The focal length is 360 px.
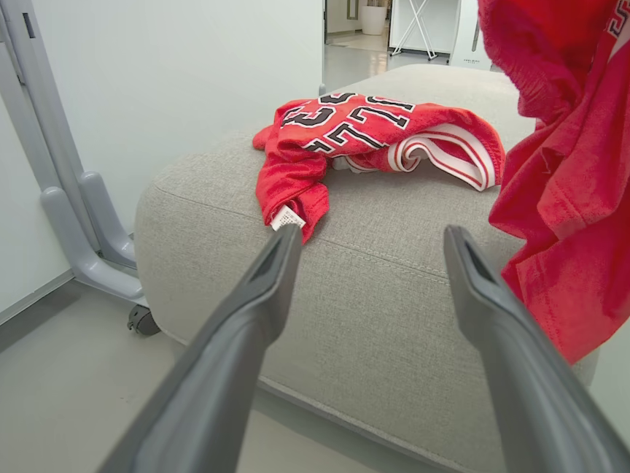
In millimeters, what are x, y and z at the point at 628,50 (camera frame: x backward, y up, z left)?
(-155, 95, -160)

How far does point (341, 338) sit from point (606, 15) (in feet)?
1.03

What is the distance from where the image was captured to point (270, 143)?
39.4cm

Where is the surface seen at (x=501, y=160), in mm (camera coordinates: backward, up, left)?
(-347, 79, -194)

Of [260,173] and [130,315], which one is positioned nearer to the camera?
[260,173]

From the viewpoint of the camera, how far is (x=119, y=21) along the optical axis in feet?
2.13

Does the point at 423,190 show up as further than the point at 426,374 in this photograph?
Yes

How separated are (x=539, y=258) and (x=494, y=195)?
16.2 centimetres

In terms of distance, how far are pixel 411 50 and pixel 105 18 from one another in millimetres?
3722

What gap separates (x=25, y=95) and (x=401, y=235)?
61.6 centimetres

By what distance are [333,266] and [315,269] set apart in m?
0.02

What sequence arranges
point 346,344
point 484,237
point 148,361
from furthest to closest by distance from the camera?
1. point 148,361
2. point 346,344
3. point 484,237

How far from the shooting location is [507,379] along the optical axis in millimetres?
63

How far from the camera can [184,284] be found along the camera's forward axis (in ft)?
1.43

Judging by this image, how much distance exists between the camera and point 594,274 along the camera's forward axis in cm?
20.1

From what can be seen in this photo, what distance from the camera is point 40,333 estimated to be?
676 millimetres

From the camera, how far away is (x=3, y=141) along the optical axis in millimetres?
557

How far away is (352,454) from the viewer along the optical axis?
495mm

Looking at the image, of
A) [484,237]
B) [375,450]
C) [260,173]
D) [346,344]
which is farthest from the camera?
[375,450]

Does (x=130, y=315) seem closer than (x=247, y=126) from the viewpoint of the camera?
No

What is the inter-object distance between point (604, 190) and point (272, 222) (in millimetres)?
267

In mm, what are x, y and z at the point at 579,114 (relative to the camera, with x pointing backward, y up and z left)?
(-177, 67, -147)

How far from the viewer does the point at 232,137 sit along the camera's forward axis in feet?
1.66
